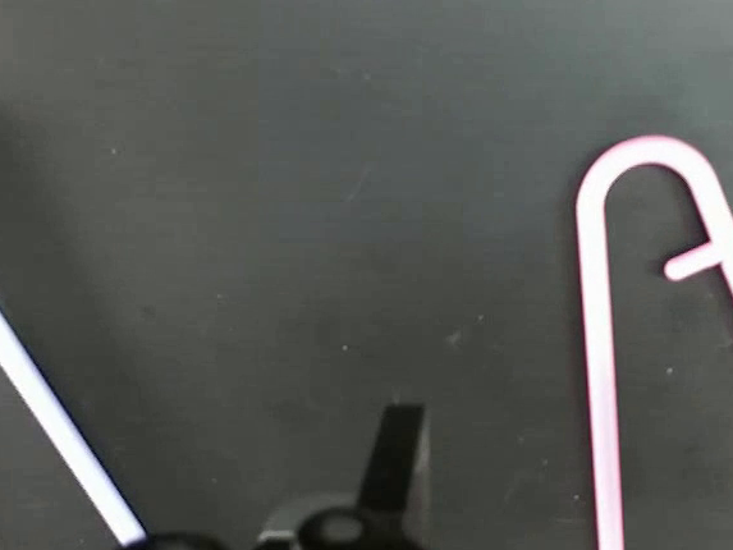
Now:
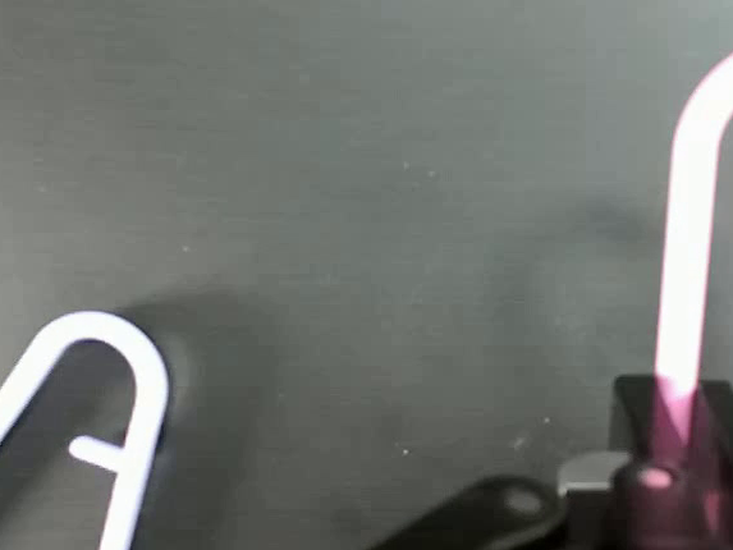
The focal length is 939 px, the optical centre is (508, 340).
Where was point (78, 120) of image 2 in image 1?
out of view
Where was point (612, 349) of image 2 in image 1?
[543, 254]
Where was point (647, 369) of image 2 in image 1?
[576, 272]
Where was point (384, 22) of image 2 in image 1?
out of view
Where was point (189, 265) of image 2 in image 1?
[120, 167]
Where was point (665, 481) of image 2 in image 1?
on the gripper
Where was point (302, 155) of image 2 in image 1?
[233, 56]
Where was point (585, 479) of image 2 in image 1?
on the gripper
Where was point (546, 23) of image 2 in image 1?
out of view
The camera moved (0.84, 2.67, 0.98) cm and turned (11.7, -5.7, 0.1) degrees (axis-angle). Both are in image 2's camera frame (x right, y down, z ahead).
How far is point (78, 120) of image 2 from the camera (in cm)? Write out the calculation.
Match in image 1: out of view, so can't triangulate
Depth by eye ≈ 24.9 cm
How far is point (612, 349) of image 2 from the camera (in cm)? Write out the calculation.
Match in image 1: (543, 254)
Lens distortion: small
With the camera's turn undone = (543, 254) rotated by (-11.7, 5.7, -0.1) degrees = (638, 447)
Disparity in y = 447 − 349 = 98 px
Pixels from centre = 447 − 340 = 107 px
Depth = (focal length × move down − pixels from centre × move ahead) ÷ disparity = (939 × 2.67 − 107 × 0.98) ÷ 98 = (2507.13 − 104.86) ÷ 98 = 2402.27 ÷ 98 = 24.5 cm
